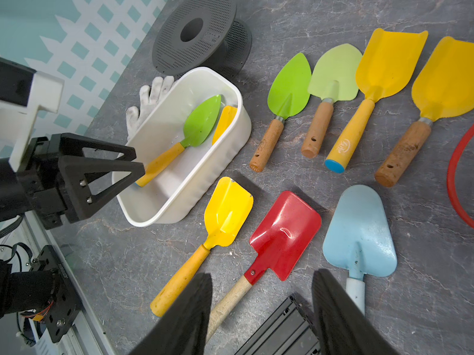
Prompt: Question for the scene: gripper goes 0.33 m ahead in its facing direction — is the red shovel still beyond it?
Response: nope

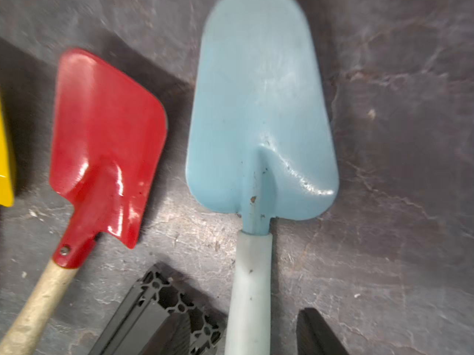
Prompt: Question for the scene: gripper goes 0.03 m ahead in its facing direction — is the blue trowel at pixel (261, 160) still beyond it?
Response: yep

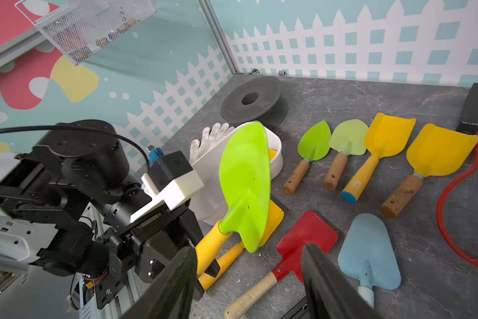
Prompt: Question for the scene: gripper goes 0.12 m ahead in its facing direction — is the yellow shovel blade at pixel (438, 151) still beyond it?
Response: yep

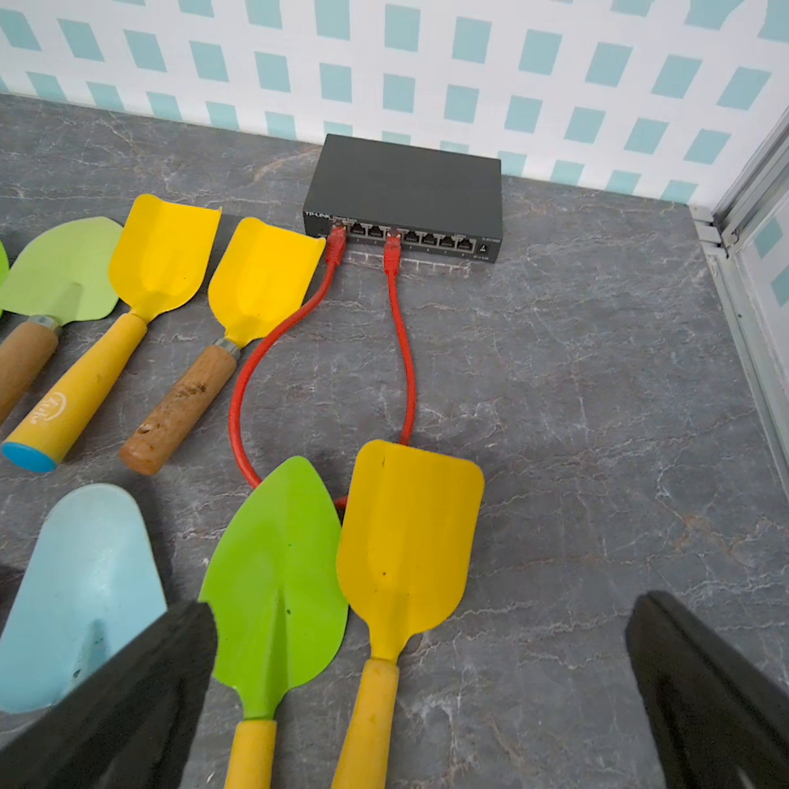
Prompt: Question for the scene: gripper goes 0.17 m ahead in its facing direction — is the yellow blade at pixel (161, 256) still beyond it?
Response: yep

